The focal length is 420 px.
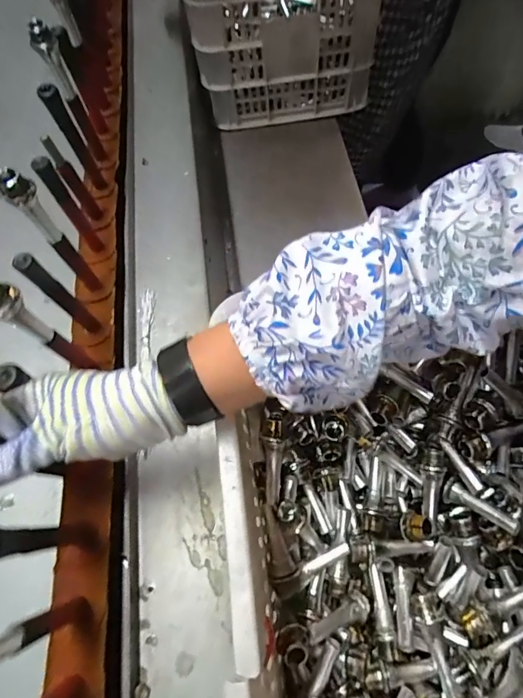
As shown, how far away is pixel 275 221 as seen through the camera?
904mm

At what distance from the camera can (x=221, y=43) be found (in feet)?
2.46

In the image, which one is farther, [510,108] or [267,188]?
[510,108]

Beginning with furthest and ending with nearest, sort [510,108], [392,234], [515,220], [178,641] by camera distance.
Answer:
[510,108]
[178,641]
[392,234]
[515,220]

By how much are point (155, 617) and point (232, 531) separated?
6.25 inches

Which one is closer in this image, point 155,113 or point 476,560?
point 476,560

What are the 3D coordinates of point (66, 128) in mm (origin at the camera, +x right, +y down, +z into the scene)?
(-232, -265, 489)

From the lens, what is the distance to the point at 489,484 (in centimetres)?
43.3

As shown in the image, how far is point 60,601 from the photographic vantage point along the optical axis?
380 millimetres

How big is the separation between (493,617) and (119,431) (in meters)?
0.36

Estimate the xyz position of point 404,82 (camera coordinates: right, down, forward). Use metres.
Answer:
(0.332, -0.620, 0.903)

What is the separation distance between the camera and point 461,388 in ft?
1.40

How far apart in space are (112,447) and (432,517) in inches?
12.81

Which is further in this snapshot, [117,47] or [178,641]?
[117,47]

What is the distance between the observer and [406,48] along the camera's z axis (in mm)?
845

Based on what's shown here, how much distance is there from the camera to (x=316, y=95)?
860 mm

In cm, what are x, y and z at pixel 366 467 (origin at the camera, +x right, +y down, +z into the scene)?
(11.8, 13.0, 47.9)

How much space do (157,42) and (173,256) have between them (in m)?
0.56

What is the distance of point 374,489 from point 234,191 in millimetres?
686

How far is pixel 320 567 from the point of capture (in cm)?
43.7

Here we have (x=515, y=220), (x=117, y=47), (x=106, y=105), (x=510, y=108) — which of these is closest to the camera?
(x=515, y=220)

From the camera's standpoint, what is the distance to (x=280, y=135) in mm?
897

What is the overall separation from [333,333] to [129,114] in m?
0.62
